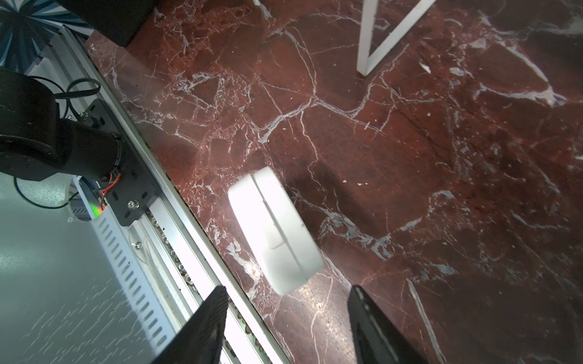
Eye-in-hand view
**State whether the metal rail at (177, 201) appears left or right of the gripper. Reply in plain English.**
Left, I think.

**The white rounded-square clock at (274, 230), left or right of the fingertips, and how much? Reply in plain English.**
For the white rounded-square clock at (274, 230): 1cm left.

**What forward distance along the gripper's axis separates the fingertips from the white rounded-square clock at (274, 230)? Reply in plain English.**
Roughly 5cm ahead of the tips.

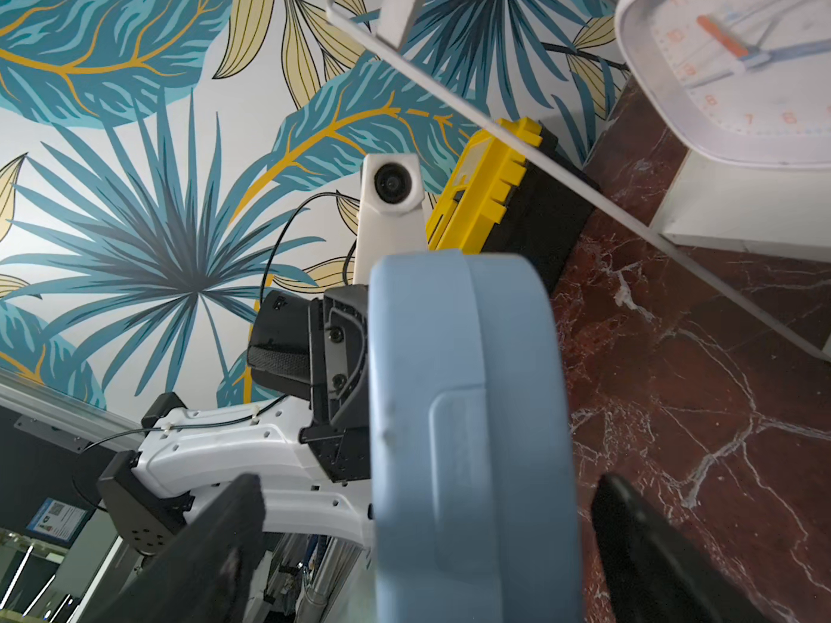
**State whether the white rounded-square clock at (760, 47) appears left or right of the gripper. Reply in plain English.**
Right, I think.

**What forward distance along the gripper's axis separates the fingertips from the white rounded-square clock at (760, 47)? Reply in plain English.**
Roughly 10cm ahead of the tips.

